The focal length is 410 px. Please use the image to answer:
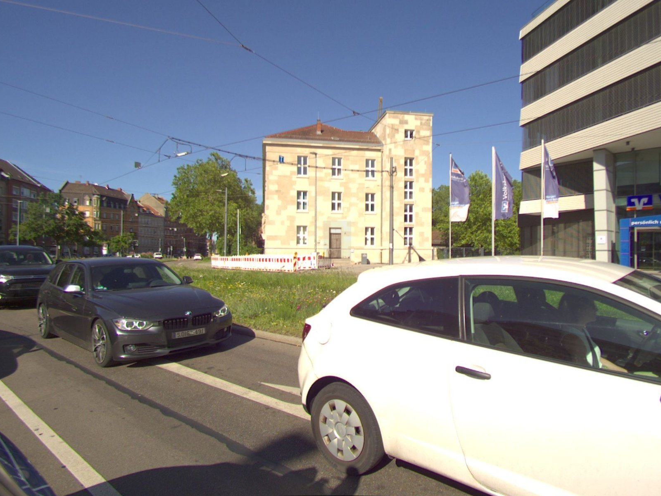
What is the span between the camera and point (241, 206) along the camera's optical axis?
6771 centimetres

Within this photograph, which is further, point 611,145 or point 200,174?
point 200,174

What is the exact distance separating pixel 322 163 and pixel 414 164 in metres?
9.55

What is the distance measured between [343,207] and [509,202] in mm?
21955

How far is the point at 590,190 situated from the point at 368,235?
2030 cm

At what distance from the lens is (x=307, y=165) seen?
42327mm

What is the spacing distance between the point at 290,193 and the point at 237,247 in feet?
40.3

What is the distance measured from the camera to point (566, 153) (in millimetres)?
29912

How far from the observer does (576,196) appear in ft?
103

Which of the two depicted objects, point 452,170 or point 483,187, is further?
point 483,187

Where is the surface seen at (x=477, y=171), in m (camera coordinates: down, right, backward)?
(-12.58, 24.82, -69.45)

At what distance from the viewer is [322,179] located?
140 feet

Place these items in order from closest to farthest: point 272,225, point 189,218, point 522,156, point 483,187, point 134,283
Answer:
1. point 134,283
2. point 522,156
3. point 272,225
4. point 189,218
5. point 483,187

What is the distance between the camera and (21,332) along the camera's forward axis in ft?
26.3

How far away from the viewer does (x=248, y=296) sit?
10968mm

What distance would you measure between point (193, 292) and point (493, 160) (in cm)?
2077

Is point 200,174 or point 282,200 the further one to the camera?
point 200,174

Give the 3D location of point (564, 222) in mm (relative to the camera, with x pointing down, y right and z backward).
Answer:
(-2024, 19083, -33430)

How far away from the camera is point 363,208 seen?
43173 mm

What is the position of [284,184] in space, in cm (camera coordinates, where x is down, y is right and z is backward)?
(-631, -464, -4192)

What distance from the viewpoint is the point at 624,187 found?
31657mm

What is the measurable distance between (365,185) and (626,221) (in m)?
23.3

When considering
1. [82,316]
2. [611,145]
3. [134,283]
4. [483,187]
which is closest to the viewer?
[82,316]
